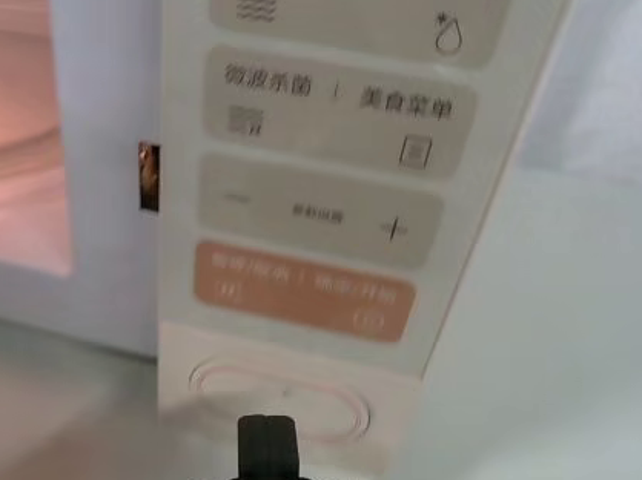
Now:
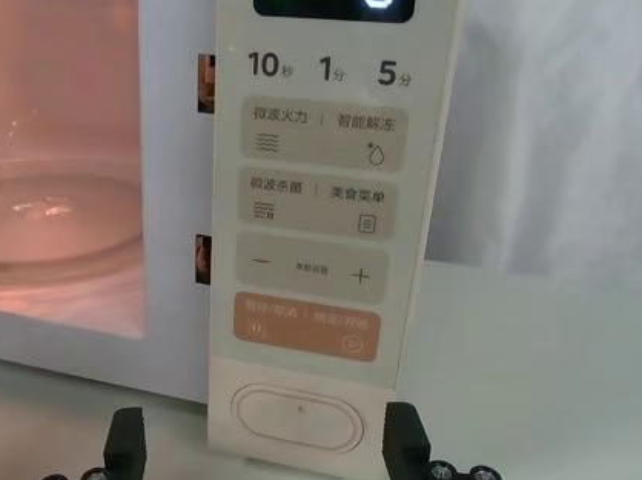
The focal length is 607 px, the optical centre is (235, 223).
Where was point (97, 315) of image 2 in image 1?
[10, 237]
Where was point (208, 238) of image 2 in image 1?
[156, 150]
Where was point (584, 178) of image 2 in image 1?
[622, 56]
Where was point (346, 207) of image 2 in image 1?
[384, 123]
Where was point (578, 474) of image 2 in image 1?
[614, 443]
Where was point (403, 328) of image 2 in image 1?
[447, 305]
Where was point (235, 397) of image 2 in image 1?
[195, 372]
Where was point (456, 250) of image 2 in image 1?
hidden
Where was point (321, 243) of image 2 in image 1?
[336, 177]
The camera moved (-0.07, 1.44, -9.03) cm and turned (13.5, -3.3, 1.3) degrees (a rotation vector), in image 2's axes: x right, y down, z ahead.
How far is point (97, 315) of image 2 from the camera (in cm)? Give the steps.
Match in image 1: (10, 237)
Lens distortion: small
With the camera's turn undone = (10, 237) rotated by (-13.5, 3.3, -1.3) degrees = (44, 387)
Shift in y = 387 - 315 = 72 px
Pixels from centre = 387 - 223 = 164 px
Depth = (focal length * move down - pixels from centre * move ahead) / shift = (607 * 1.44 - 164 * (-9.03)) / 72 = (874.08 - (-1480.92)) / 72 = 2355 / 72 = 32.7 cm
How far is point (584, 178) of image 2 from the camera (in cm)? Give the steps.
Match in image 1: (622, 56)
Lens distortion: small
With the camera's turn undone = (622, 56) rotated by (-13.5, 3.3, -1.3) degrees = (655, 191)
Shift in x = 655 - 584 = 71 px
Pixels from centre = 655 - 235 = 420 px
Depth = (focal length * move right - pixels from centre * move ahead) / shift = (607 * (-0.07) - 420 * (-9.03)) / 71 = (-42.49 - (-3792.6)) / 71 = 3750.11 / 71 = 52.8 cm
